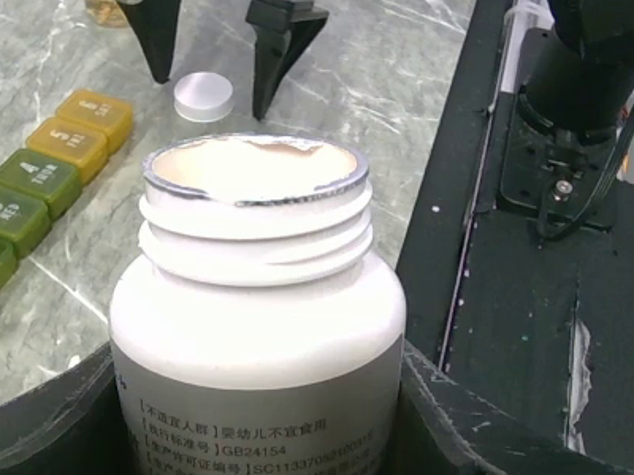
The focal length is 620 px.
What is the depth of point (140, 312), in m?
0.092
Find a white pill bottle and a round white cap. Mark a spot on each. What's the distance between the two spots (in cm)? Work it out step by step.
White pill bottle: pixel (257, 309), depth ≈ 8.6 cm
Round white cap: pixel (205, 95), depth ≈ 40.7 cm
Gap across the image ≈ 13.0 cm
Depth gap = 40.7 − 8.6 = 32.1 cm
Straight-line distance = √(gap across the image² + depth gap²) = √(13.0² + 32.1²) = 34.6 cm
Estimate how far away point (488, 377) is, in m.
0.305
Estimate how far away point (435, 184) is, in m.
0.392
